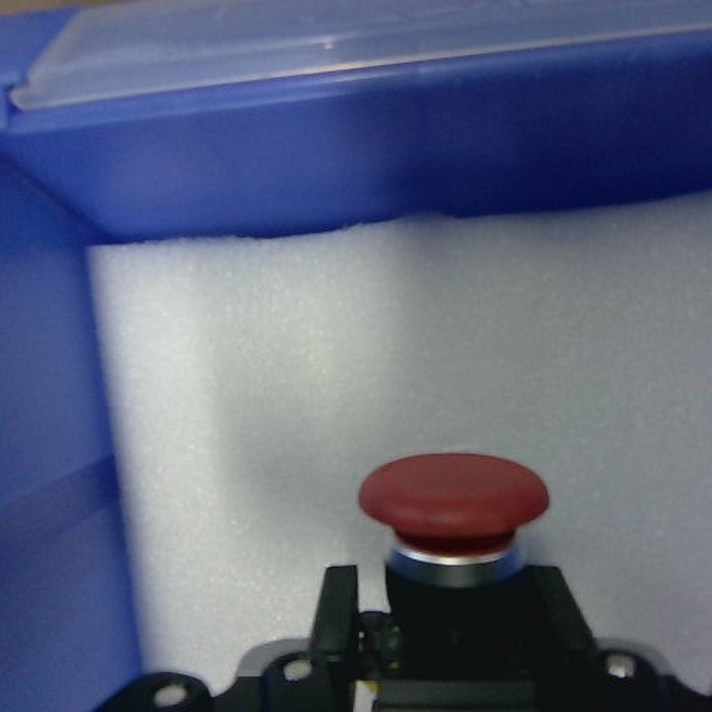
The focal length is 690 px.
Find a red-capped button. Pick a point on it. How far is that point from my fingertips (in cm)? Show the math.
Where the fingertips would meet: at (451, 605), depth ≈ 16.0 cm
Red-capped button: at (448, 503), depth ≈ 13.3 cm
Forward = object depth - fingertip depth = 13.3 - 16.0 = -2.7 cm
Right of the fingertips ≈ -0.3 cm
Down from the fingertips ≈ -2.9 cm
Total distance = sqrt(forward^2 + right^2 + down^2) = sqrt((-2.7)^2 + (-0.3)^2 + (-2.9)^2) = 4.0 cm
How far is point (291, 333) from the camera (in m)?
0.171
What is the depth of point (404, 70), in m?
0.128
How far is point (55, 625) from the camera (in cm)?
14.8
